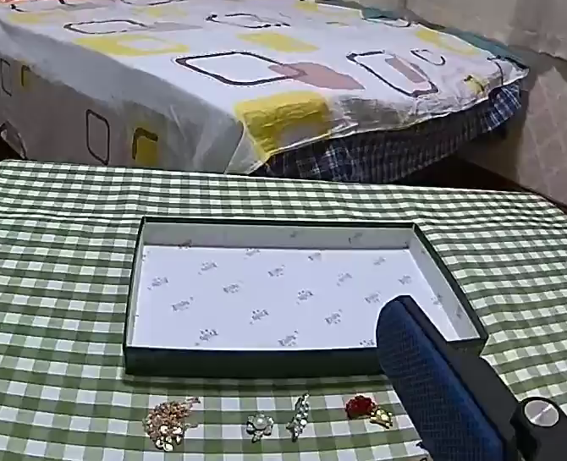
### Tell me whether the spot at (37, 22) is closer to the camera than the pearl brooch at (258, 425). (yes/no)
no

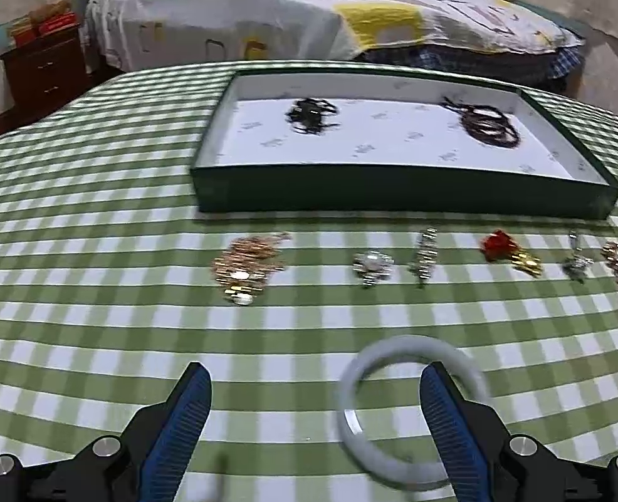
### Tell me whether the silver pin at (424, 254) is closer to the camera than the spot at (77, 79). (yes/no)
yes

